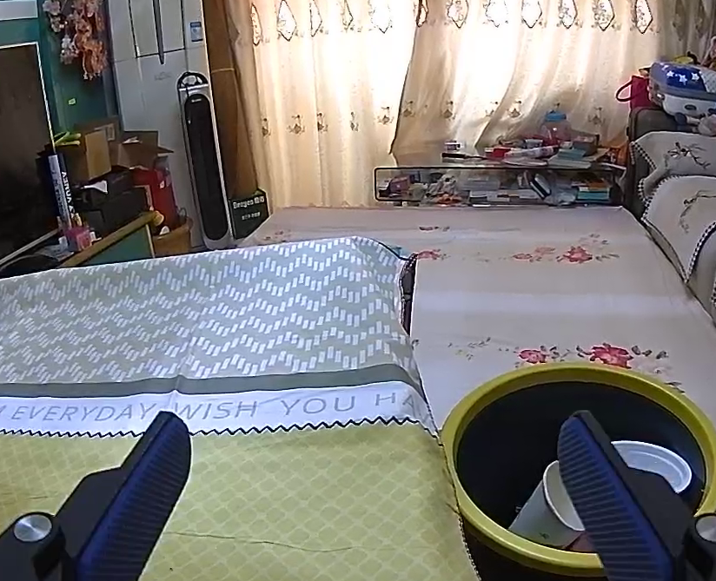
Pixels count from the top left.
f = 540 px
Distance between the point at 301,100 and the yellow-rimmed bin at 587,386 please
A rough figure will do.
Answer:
Approx. 278 centimetres
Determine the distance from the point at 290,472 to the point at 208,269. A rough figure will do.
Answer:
Approx. 34 centimetres
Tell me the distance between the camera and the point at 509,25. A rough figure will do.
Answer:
Approx. 253 centimetres
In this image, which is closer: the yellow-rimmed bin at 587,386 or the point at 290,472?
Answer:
The point at 290,472
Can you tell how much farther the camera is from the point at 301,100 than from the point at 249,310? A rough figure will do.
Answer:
Approx. 238 centimetres
